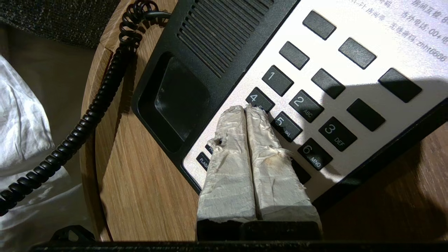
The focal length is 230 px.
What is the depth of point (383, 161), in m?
0.102
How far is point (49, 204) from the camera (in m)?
0.463
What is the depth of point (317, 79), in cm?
11.0
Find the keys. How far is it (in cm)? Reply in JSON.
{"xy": [306, 103], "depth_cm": 11.4}
